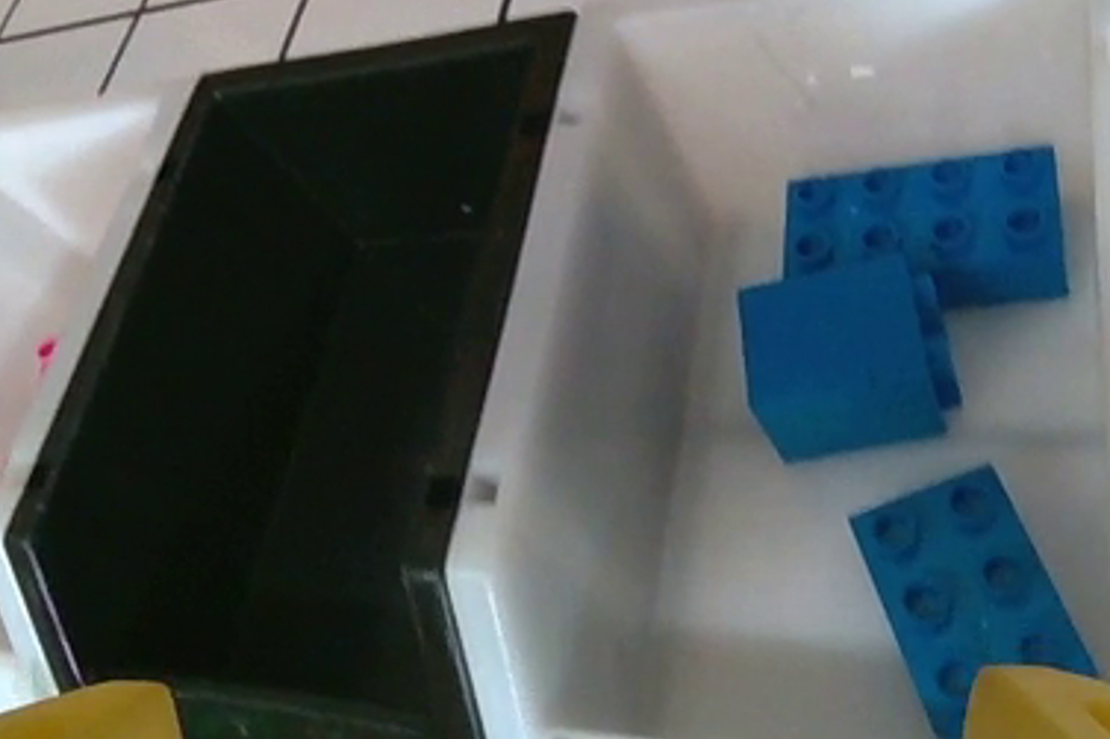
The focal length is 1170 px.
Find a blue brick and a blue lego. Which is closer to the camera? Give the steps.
Blue brick: pixel (846, 343), depth ≈ 25.3 cm
Blue lego: pixel (970, 599), depth ≈ 22.6 cm
Depths: 22.6 < 25.3
Closer to the camera: blue lego
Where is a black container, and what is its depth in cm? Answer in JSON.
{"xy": [237, 510], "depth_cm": 32.3}
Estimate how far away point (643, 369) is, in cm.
27.5
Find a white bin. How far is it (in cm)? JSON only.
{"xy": [696, 696], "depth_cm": 26.0}
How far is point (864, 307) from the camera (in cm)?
25.4
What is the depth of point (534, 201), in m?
0.251
